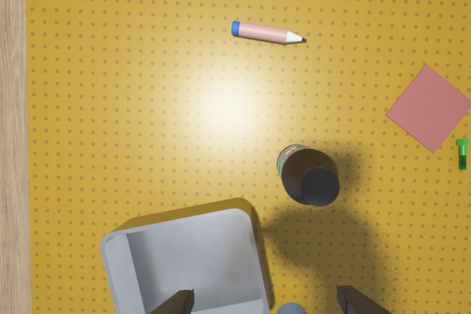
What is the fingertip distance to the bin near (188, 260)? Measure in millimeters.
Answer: Approximately 302 millimeters.
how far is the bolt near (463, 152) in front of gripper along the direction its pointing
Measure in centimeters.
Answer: Around 25.9 centimeters forward.
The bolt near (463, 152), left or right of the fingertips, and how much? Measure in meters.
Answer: About 0.253 meters to the right, I think.
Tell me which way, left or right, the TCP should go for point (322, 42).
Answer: Should be right.
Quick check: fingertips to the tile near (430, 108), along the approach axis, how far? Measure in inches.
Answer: Around 10.4 inches forward.
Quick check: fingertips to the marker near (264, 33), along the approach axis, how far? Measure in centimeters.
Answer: 24.8 centimeters in the pointing direction.
